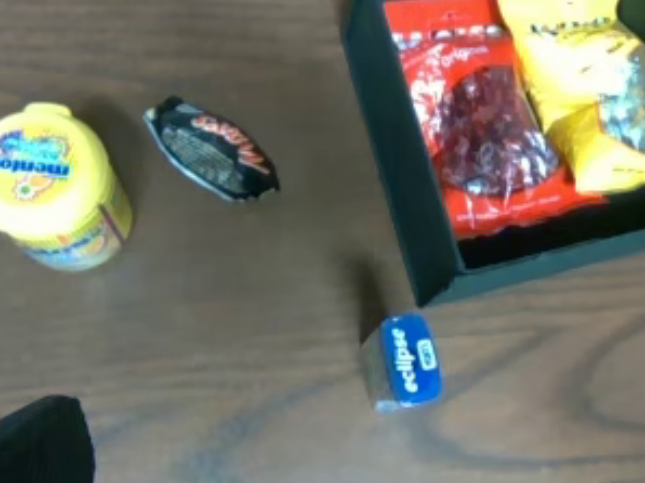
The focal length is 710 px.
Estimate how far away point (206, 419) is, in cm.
35.9
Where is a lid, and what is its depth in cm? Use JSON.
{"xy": [40, 174], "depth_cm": 29.3}
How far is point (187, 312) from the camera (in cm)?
37.4
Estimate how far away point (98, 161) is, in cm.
30.5
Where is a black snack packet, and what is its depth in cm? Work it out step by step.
Pixel: (208, 146)
Opposite edges: (156, 108), (264, 191)
Size in pixels = √((264 - 156)² + (191 - 108)²) = 136 px
Actual size ≈ 7.6 cm
Distance = focal length × actual size / size in pixels = 710 × 7.6 / 136 = 39.7 cm
